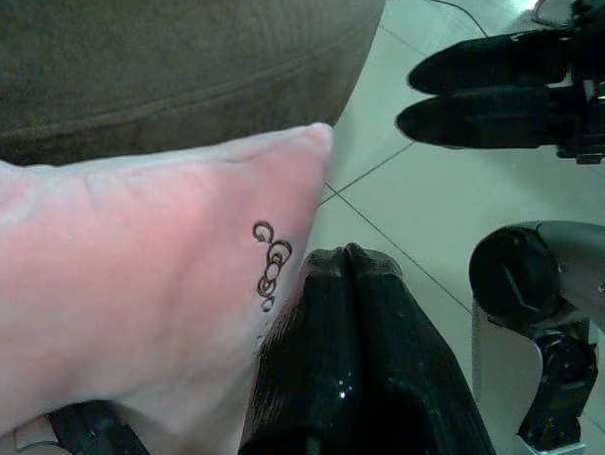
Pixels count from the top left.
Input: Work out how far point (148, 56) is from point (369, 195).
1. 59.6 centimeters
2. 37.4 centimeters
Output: 1
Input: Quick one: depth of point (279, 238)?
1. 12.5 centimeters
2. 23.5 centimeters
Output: 2
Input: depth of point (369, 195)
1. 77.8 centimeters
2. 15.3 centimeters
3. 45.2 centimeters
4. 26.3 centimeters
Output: 1
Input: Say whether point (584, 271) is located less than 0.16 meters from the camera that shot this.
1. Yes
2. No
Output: 2
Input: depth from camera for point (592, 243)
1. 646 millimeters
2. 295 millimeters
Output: 2
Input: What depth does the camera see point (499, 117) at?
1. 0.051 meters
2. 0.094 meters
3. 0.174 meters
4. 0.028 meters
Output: 3
